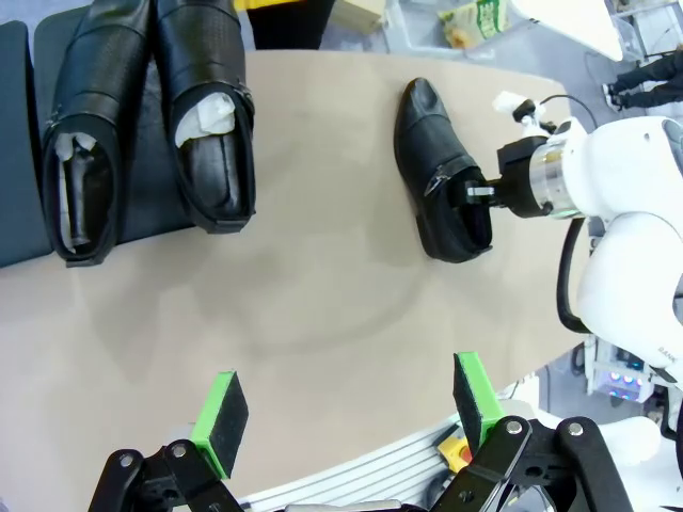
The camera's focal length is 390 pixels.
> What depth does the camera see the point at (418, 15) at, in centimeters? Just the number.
162.7
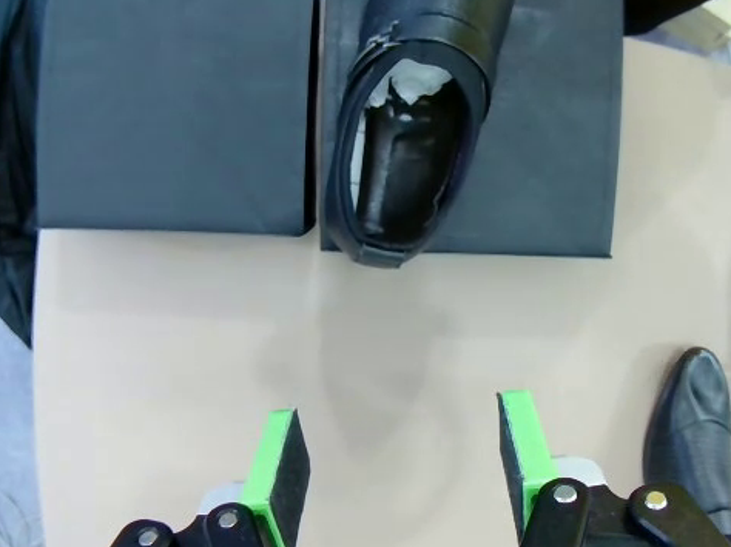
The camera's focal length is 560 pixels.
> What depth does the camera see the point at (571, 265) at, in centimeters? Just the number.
44.7
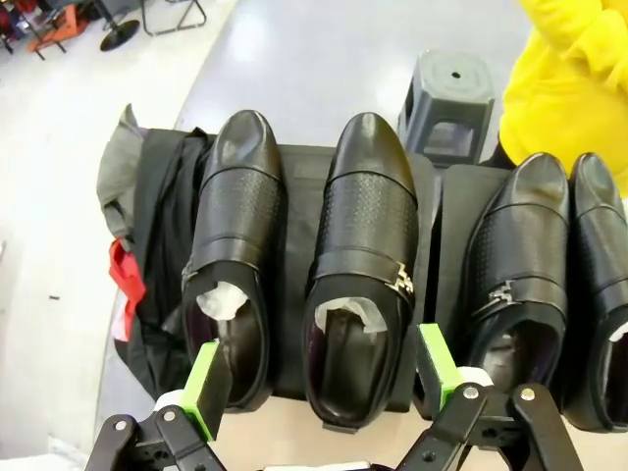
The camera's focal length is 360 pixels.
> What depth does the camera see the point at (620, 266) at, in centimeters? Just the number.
23.2
